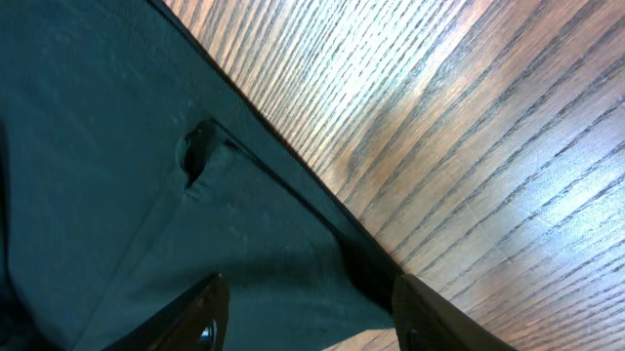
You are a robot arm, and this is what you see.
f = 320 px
**Question:** Does the black fabric near column 124, row 229 lie closer than 30 centimeters to the tips of the claw?
**Answer:** Yes

